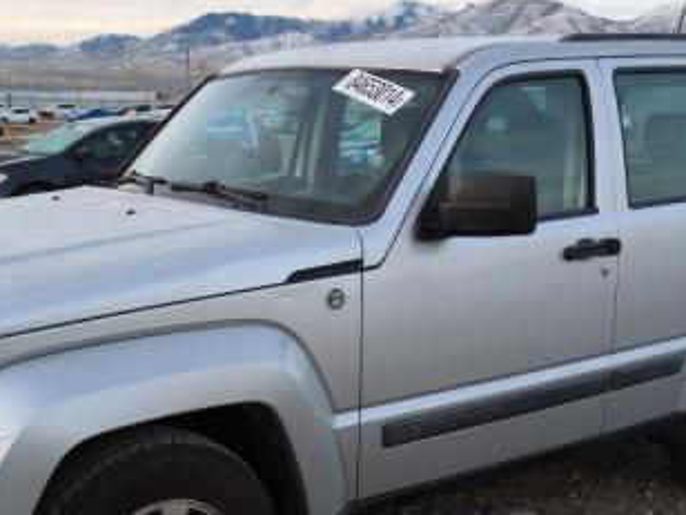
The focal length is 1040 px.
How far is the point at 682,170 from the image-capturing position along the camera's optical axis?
14.1 feet

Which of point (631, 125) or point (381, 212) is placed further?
point (631, 125)

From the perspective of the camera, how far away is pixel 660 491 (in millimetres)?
4833

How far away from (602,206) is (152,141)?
1881mm

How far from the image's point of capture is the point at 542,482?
192 inches

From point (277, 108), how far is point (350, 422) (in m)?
1.34

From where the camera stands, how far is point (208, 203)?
144 inches

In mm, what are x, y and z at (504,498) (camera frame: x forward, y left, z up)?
(4669, -727, -1085)

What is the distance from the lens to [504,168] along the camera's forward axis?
3.67 meters

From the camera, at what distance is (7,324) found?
8.45ft

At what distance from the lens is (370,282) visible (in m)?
3.21

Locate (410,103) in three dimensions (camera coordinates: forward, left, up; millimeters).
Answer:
(3579, -226, 515)

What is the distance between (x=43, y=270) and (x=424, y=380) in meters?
1.27

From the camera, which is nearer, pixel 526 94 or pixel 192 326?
pixel 192 326

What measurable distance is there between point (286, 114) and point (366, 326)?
106cm

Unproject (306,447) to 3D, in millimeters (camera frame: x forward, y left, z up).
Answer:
(3069, 110, -565)

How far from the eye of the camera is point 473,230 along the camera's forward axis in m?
3.22

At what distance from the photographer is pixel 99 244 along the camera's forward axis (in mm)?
3124

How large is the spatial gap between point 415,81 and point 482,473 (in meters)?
1.39

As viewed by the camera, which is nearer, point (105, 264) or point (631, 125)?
point (105, 264)

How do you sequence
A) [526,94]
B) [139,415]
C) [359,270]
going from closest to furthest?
1. [139,415]
2. [359,270]
3. [526,94]

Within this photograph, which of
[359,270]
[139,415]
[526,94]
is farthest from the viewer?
[526,94]

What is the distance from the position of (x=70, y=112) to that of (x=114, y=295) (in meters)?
62.5
